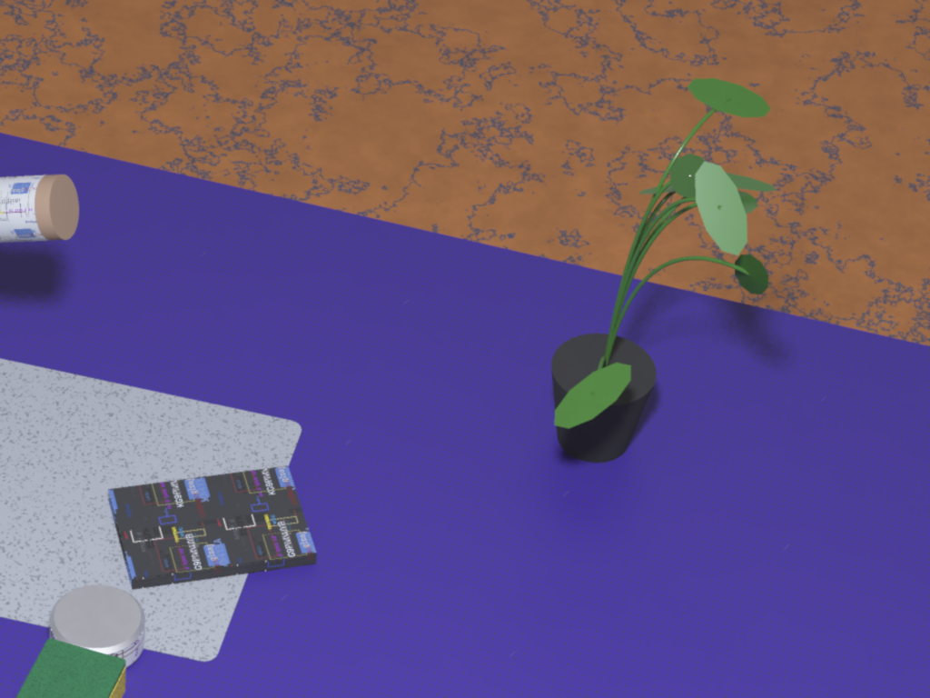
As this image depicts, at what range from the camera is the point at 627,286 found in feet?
9.624

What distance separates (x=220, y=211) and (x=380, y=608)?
58.0 centimetres

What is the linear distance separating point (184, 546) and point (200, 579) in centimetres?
3.5

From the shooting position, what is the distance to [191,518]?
9.589 ft

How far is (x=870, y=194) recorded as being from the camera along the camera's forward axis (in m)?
4.730

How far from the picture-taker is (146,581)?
112.81 inches

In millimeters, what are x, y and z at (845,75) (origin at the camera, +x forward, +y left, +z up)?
(4945, -601, 431)

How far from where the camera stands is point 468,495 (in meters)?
2.996

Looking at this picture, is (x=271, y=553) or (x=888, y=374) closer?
(x=271, y=553)

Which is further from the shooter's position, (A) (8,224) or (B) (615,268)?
(B) (615,268)

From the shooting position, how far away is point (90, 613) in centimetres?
279.5

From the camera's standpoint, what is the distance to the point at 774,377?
3158 millimetres

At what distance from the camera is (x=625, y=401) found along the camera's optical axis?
9.769 ft

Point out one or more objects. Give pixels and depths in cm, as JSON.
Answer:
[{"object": "can", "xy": [100, 621], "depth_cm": 278.9}]

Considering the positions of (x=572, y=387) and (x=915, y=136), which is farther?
(x=915, y=136)

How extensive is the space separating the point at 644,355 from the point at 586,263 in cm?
153.3

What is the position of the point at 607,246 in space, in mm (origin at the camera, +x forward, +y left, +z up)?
(4586, -208, 150)

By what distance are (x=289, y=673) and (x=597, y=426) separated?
1.328 ft
